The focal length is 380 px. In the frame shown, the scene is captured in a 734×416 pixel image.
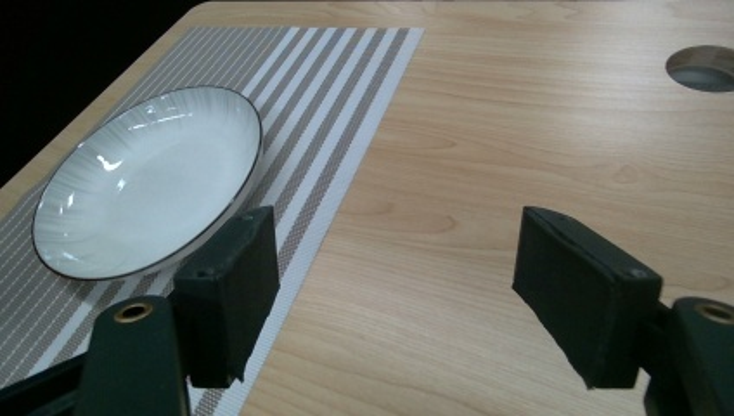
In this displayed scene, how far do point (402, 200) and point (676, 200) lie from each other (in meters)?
0.155

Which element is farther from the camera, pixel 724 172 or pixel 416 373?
pixel 724 172

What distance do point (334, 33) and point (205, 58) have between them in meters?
0.149

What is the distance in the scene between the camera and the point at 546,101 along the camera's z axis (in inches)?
10.65

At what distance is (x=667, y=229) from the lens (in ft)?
0.662

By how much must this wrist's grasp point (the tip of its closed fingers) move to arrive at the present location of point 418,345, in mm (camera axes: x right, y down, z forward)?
(18, 65, 84)

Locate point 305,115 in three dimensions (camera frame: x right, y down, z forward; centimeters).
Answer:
(-5.2, -7.8, 31.9)

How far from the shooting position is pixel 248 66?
0.381 meters

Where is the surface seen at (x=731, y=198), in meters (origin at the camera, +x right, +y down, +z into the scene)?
(0.198, -0.005, 0.203)

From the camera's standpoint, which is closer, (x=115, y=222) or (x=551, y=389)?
(x=551, y=389)

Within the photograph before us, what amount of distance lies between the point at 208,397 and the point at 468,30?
0.345 m

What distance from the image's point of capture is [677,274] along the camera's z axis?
18.8 cm

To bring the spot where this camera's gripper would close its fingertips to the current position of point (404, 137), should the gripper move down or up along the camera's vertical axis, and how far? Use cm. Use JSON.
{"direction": "up", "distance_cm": 5.8}

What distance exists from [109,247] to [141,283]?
1.87 inches

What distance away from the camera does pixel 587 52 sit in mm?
290

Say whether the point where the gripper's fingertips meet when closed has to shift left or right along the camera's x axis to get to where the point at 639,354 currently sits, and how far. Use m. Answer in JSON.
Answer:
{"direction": "right", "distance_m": 0.041}

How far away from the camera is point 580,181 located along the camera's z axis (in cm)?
22.9

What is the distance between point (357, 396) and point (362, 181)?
13.7cm

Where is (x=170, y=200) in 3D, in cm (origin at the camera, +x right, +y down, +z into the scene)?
(-15.5, -0.6, 29.7)

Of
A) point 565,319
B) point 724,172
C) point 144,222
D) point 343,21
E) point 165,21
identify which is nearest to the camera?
point 565,319

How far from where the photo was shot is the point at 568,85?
27.4 cm

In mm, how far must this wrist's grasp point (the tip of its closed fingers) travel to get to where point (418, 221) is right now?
128

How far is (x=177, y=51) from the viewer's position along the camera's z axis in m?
0.434

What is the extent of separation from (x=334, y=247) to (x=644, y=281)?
189 mm

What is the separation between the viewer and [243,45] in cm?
40.7

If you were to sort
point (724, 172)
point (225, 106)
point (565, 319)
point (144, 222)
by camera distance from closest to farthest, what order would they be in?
point (565, 319), point (724, 172), point (144, 222), point (225, 106)

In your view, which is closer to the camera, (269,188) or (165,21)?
(269,188)
